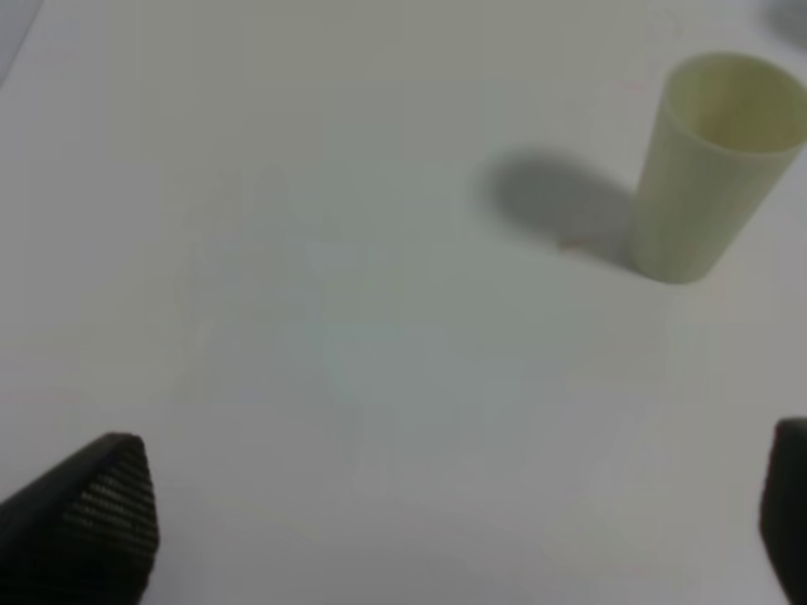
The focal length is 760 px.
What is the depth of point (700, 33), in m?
0.555
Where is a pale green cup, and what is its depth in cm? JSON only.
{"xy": [713, 163], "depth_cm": 33.1}
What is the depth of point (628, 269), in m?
0.415
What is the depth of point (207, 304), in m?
0.397
